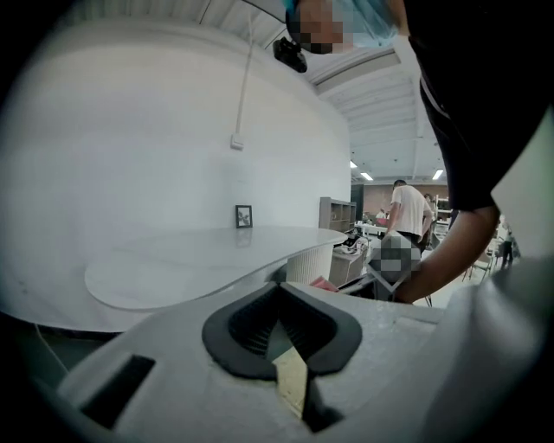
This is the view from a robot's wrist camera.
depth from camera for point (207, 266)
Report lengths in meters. 0.314 m
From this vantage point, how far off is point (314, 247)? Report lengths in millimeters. 556 mm
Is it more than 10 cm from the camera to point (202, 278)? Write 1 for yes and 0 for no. 1
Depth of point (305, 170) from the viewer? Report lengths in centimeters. 129.7 cm
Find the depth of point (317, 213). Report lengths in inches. 57.9 in
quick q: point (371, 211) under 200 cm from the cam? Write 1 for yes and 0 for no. 0
